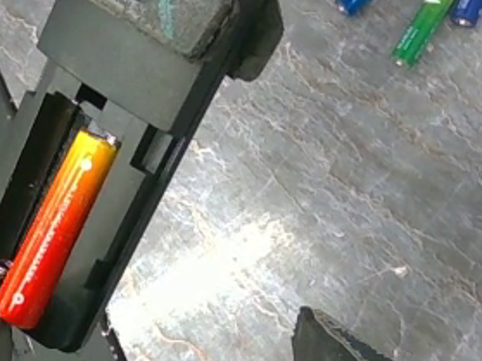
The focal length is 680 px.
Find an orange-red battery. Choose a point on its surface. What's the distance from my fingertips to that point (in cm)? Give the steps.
Where the fingertips would meet: pixel (150, 322), depth ≈ 14.9 cm
Orange-red battery: pixel (28, 289), depth ≈ 13.9 cm
Forward = object depth - fingertip depth = 13.9 - 14.9 = -1.0 cm
Right of the fingertips ≈ -2.5 cm
Down from the fingertips ≈ -0.8 cm
Total distance = √(forward² + right² + down²) = √((-1.0)² + (-2.5)² + (-0.8)²) = 2.8 cm
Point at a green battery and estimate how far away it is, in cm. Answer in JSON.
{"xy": [431, 14], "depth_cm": 27.6}
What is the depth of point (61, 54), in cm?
13.4
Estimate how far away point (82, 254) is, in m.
0.139
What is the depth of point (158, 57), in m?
0.124
